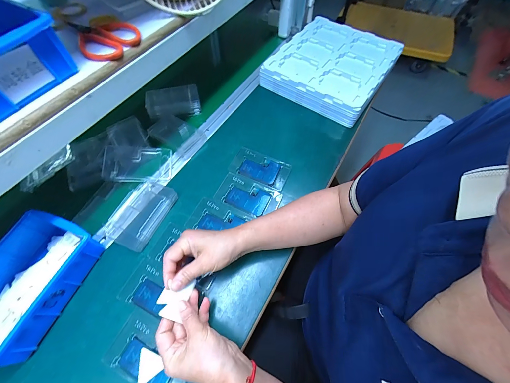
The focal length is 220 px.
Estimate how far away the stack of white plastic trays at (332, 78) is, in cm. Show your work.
Endpoints: (265, 59), (366, 107)
Physical size ≈ 31.5 cm
Apparent size = √((366 − 265)² + (107 − 59)²) = 112 px
Distance from the camera = focal length × physical size ÷ apparent size = 220 × 31.5 ÷ 112 = 61.9 cm
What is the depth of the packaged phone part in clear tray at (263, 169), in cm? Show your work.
Endpoints: (234, 157), (286, 179)
Physical size ≈ 12.6 cm
Apparent size = √((286 − 234)² + (179 − 157)²) = 56 px
Distance from the camera = focal length × physical size ÷ apparent size = 220 × 12.6 ÷ 56 = 49.5 cm
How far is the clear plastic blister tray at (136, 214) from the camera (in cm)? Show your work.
Endpoints: (162, 186), (120, 245)
Physical size ≈ 13.9 cm
Apparent size = √((162 − 120)² + (245 − 186)²) = 72 px
Distance from the camera = focal length × physical size ÷ apparent size = 220 × 13.9 ÷ 72 = 42.5 cm
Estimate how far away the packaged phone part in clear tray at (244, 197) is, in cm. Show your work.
Endpoints: (221, 183), (277, 208)
Physical size ≈ 12.8 cm
Apparent size = √((277 − 221)² + (208 − 183)²) = 61 px
Distance from the camera = focal length × physical size ÷ apparent size = 220 × 12.8 ÷ 61 = 46.2 cm
